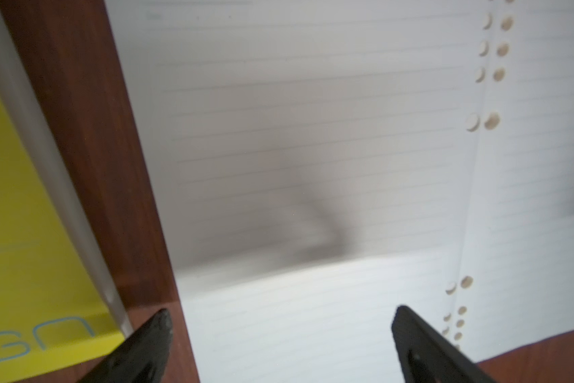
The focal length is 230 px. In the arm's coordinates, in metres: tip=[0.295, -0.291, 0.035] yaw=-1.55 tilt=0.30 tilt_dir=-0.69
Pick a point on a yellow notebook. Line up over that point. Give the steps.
Yellow notebook: pixel (39, 320)
Going straight down, the gripper lands at: (279, 281)
Gap right in the picture ~ -0.098 m
Gap up in the picture ~ 0.002 m
Picture right, in the arm's axes = (cos(yaw), sin(yaw)) = (cos(-1.55), sin(-1.55)) = (0.021, -1.000)
Picture up, in the arm's axes = (-sin(yaw), cos(yaw)) = (1.000, 0.021)
Move = gap right * picture right + gap up * picture up = -0.098 * (0.021, -1.000) + 0.002 * (1.000, 0.021) = (0.000, 0.098) m
New position = tip + move = (0.295, -0.291) + (0.000, 0.098) = (0.295, -0.193) m
Length of the move = sqrt(0.000**2 + 0.098**2) = 0.098 m
Lined up before moving (within 0.02 m)? 0.098 >= 0.02, so no
